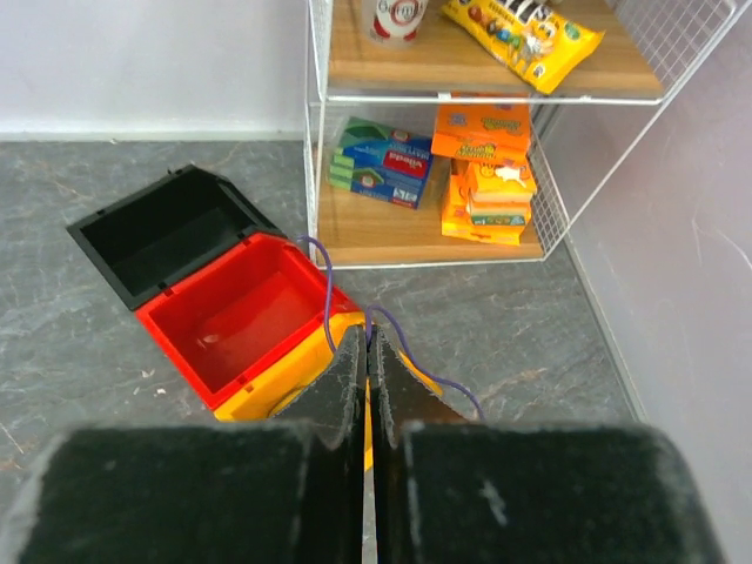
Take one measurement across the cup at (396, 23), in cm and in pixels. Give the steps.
Actual span ≈ 4.4 cm
Endpoints: (363, 23), (420, 23)
Apparent span = 420 − 363 = 57 px
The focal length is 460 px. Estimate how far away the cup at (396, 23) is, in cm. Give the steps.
Distance from the camera = focal length × actual span ÷ apparent span = 460 × 4.4 ÷ 57 = 35.5 cm
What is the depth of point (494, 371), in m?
0.511
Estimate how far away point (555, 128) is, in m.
0.668
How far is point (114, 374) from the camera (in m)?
0.455
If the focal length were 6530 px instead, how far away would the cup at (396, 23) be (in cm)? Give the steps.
Distance from the camera = focal length × actual span ÷ apparent span = 6530 × 4.4 ÷ 57 = 504.1 cm
